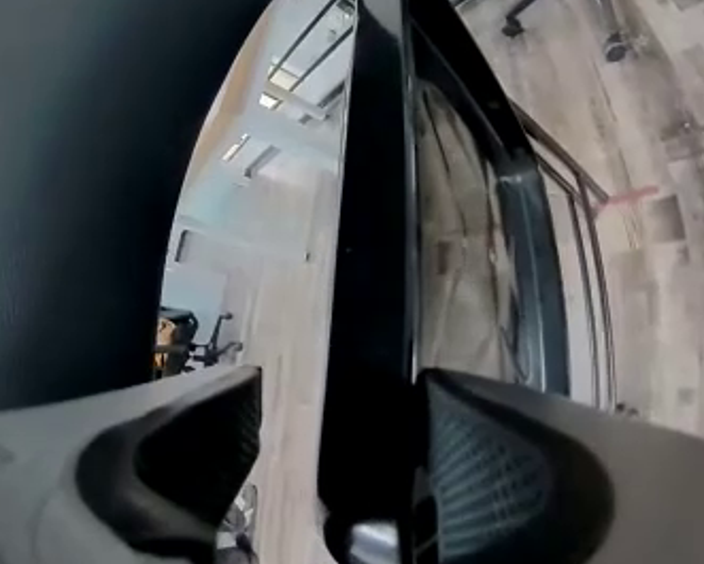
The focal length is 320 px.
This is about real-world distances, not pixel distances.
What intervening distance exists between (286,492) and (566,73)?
2.010 m

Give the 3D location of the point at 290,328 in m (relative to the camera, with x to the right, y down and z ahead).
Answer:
(-0.324, 0.253, 1.697)

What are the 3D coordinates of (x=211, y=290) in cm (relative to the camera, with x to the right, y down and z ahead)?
(-121.7, 10.4, 266.3)

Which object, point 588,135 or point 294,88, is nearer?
point 588,135

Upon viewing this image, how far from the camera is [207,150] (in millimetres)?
602

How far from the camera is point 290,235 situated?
1899mm

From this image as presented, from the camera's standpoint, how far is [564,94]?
2.317 feet

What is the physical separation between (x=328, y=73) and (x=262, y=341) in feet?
5.691

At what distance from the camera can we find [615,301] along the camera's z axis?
1.965 ft

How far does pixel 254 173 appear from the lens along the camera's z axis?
110.05 inches

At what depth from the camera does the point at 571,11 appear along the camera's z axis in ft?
2.174

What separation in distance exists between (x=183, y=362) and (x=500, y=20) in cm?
251.8

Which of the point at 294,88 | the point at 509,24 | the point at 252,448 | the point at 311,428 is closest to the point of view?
the point at 252,448

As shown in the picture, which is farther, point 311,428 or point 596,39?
point 311,428

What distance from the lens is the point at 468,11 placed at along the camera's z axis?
3.266 feet

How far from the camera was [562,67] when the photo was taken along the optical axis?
27.74 inches

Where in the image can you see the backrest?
[20,160]

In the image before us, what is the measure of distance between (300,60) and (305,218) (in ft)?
3.490
